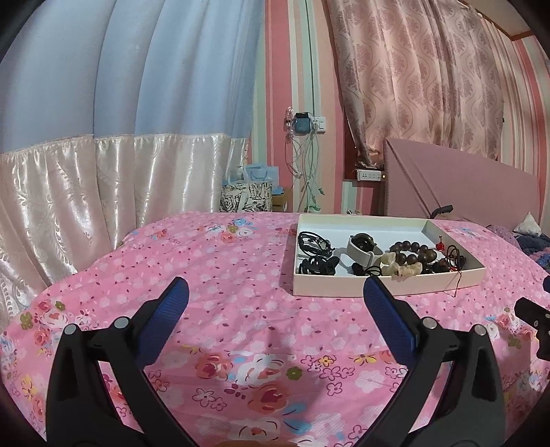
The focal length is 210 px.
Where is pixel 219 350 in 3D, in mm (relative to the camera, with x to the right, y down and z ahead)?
(-52, 126, 172)

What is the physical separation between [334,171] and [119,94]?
3.538 ft

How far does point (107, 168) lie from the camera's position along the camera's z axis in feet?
1.058

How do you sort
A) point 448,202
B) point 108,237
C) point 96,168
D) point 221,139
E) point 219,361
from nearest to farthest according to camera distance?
point 219,361 → point 96,168 → point 108,237 → point 221,139 → point 448,202

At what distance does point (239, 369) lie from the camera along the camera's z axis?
152 mm

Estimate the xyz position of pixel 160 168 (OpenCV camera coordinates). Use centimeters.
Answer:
(-30.5, -13.5, 50.0)

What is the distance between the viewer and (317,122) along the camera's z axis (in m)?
1.066

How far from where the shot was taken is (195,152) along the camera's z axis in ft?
2.050

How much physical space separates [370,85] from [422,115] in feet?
1.211

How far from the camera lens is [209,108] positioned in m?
0.606

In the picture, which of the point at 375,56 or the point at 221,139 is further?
the point at 375,56

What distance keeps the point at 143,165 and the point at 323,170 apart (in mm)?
938

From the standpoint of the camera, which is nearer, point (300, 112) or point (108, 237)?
point (108, 237)

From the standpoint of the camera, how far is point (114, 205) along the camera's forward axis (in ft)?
1.195

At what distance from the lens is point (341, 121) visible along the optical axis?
1.054m

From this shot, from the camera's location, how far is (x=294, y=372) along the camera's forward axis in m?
0.150

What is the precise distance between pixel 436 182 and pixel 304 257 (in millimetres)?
1122
